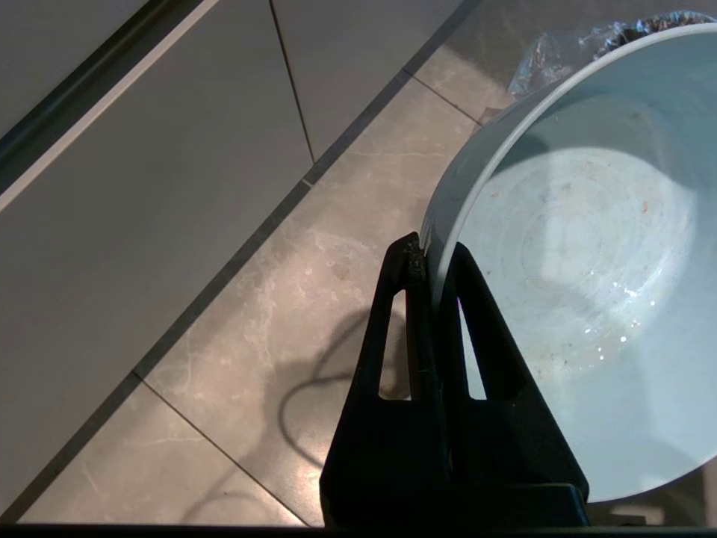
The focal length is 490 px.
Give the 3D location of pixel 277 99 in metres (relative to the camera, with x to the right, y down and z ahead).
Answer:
(-0.075, -0.157, 0.453)

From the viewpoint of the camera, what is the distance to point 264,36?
37.8 centimetres

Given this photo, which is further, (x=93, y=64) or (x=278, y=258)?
(x=278, y=258)

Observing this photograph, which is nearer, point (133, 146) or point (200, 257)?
point (133, 146)

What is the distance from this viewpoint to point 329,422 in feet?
2.149

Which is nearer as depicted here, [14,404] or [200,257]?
[14,404]

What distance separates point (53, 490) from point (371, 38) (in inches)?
26.84

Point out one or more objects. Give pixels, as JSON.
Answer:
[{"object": "dish", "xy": [653, 246]}]

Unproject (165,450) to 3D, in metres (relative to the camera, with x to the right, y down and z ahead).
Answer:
(-0.256, 0.240, 0.649)

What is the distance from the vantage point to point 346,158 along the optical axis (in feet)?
2.434

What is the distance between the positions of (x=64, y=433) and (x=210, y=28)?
1.459 ft

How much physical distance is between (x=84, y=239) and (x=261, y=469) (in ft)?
1.326

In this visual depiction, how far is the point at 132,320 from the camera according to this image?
1.625 ft

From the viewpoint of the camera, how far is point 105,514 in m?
0.628

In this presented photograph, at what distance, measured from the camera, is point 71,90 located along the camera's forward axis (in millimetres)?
281

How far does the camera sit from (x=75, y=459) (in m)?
0.647

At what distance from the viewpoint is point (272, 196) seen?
58.8cm

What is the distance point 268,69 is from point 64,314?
26.0 cm
